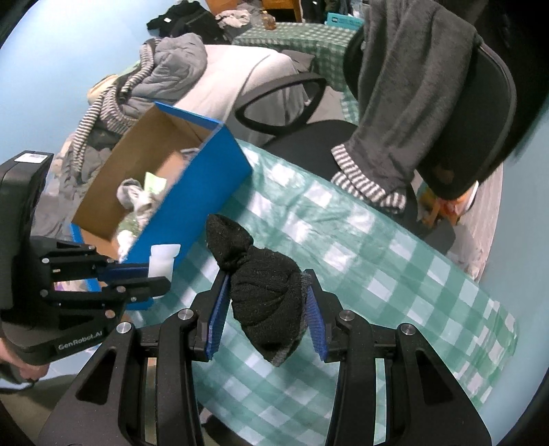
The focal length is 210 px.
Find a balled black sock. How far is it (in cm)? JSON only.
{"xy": [264, 295], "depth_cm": 9.9}
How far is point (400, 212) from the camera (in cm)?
43.6
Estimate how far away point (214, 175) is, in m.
0.28
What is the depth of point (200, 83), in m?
0.93
